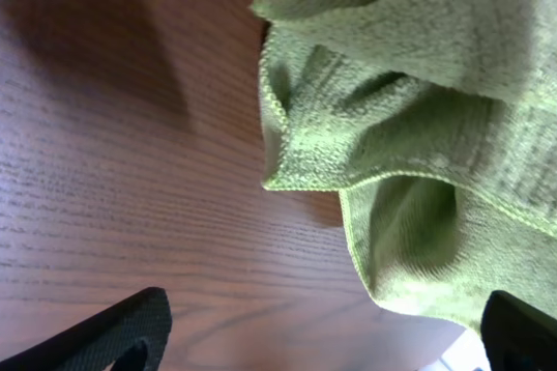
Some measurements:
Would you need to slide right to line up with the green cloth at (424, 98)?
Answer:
yes
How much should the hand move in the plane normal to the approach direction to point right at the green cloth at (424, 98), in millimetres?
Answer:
41 mm to the right / 45 mm up
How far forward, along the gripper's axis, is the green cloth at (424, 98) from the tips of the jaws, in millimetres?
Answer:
approximately 64 mm
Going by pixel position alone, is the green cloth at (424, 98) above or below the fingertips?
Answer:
above
